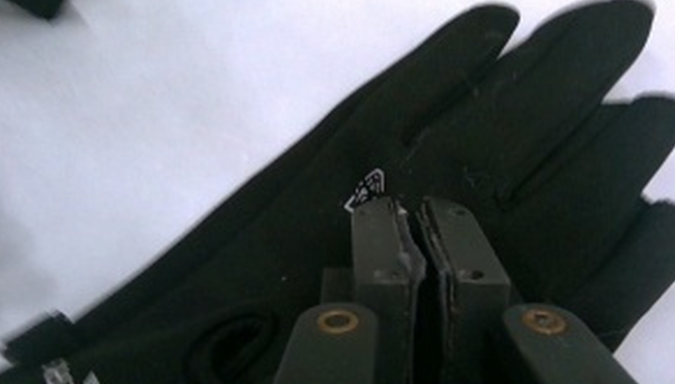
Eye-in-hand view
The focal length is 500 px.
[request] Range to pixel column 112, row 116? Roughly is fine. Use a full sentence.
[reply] Measured from the camera, pixel column 112, row 116 is 0.16 metres away.
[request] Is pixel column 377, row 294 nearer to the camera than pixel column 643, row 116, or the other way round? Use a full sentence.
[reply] In the comparison between pixel column 643, row 116 and pixel column 377, row 294, the closer to the camera is pixel column 377, row 294.
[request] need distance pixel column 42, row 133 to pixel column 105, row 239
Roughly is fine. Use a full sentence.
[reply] The Euclidean distance from pixel column 42, row 133 to pixel column 105, row 239 measures 0.04 metres.
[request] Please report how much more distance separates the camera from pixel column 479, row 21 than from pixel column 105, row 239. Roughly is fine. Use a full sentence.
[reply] Depth-wise, pixel column 479, row 21 exceeds pixel column 105, row 239 by 0.02 metres.
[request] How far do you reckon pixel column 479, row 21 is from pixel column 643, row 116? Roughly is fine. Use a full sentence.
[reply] From pixel column 479, row 21 to pixel column 643, row 116 it is 0.06 metres.
